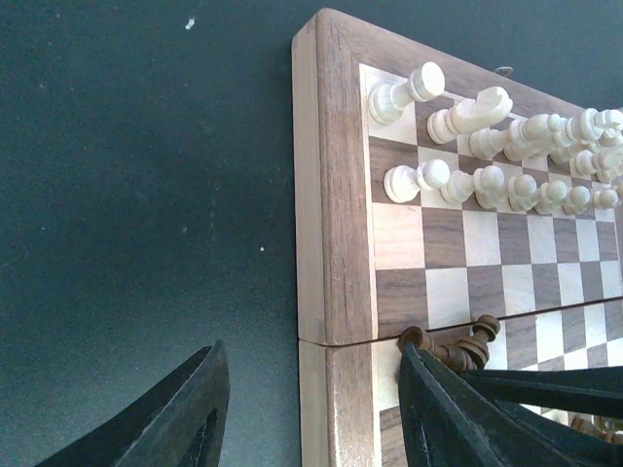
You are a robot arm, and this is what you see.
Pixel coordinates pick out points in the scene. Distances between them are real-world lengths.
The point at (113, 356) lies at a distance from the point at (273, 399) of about 0.066 m.
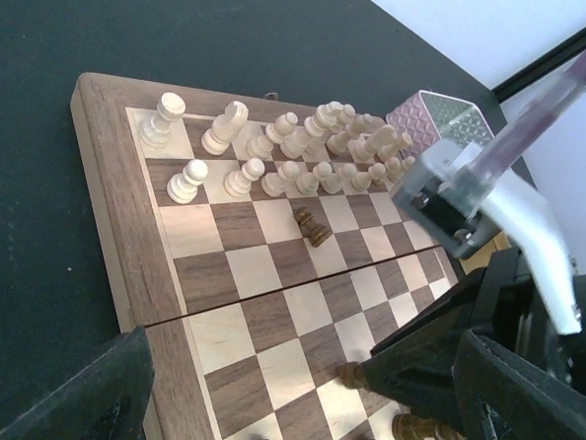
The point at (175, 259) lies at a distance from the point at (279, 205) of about 0.085 m.
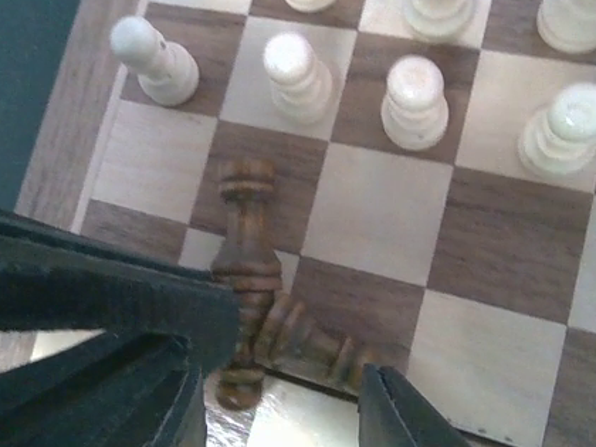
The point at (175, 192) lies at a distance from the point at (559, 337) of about 0.098 m.
